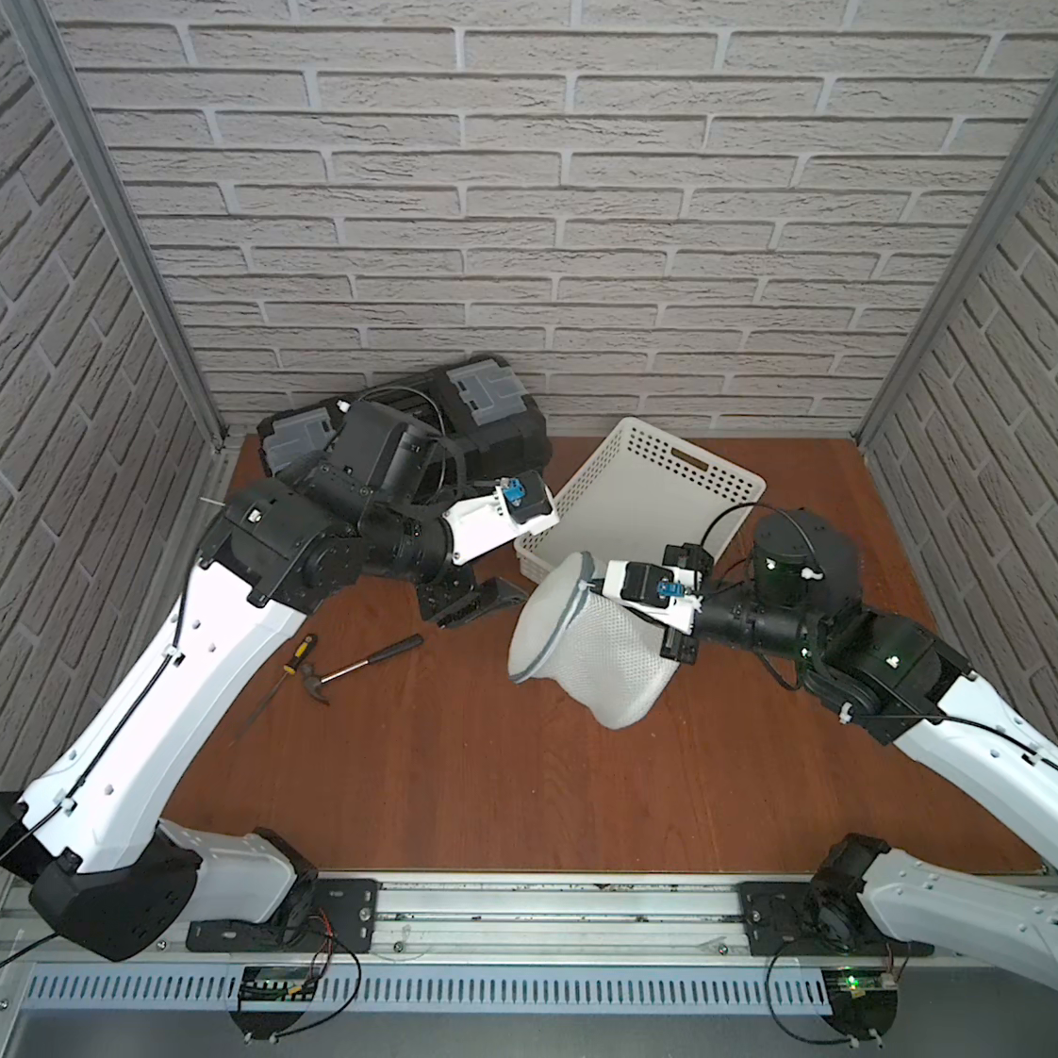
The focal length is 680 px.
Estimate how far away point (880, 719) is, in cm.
48.5
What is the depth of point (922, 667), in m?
0.48
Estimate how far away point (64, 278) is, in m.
0.84
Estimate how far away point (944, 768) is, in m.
0.47
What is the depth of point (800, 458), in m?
1.22
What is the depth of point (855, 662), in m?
0.49
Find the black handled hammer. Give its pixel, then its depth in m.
(311, 679), 0.925 m
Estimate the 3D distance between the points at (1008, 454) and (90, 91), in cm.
126.3
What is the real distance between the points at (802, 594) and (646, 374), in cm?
73.1
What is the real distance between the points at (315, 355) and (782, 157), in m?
0.75
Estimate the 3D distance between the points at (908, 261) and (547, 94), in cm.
58.8
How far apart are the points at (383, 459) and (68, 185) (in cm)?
70.8
